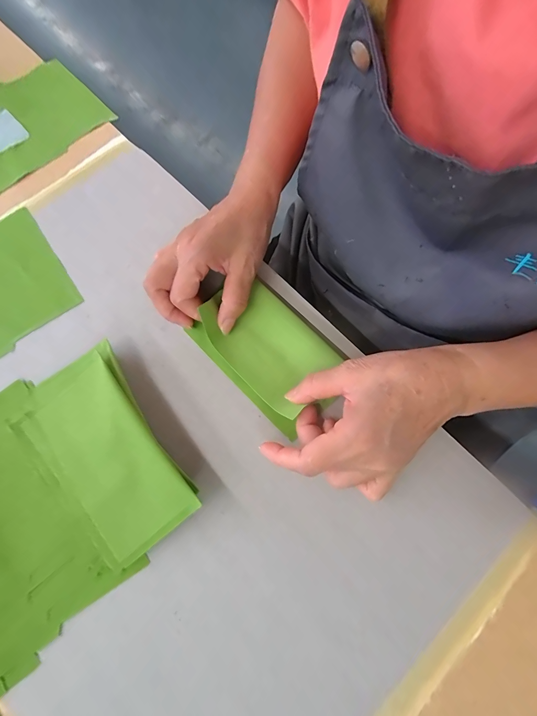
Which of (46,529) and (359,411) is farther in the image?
(46,529)

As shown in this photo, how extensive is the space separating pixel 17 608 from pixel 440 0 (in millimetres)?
447

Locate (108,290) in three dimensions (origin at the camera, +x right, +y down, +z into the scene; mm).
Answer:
(-158, -66, 304)

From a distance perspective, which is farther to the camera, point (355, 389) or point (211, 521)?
point (211, 521)

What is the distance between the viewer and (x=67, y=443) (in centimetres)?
25.3

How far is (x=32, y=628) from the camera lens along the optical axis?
8.77 inches

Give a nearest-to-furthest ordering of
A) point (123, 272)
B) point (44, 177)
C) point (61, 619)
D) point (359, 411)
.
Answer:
point (359, 411), point (61, 619), point (123, 272), point (44, 177)

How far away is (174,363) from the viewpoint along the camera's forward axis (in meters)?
0.289

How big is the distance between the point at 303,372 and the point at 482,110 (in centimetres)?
19.5

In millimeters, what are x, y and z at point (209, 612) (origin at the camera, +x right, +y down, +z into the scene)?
(-44, 189, 229)

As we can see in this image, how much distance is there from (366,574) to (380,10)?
1.132ft

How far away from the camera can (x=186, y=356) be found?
291 mm

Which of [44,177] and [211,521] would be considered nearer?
[211,521]

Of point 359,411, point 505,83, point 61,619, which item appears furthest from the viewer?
point 61,619

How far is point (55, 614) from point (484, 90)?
41.3 centimetres

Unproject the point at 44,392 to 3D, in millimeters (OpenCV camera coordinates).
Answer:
(-194, 30, 268)

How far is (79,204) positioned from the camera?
333 mm

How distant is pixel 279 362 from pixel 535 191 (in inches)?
7.92

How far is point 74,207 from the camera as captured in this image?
335 millimetres

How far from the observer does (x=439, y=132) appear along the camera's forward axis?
0.584 ft

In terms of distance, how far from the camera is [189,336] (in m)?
0.293

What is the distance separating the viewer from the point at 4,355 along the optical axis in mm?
287

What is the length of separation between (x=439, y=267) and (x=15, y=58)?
0.667 metres
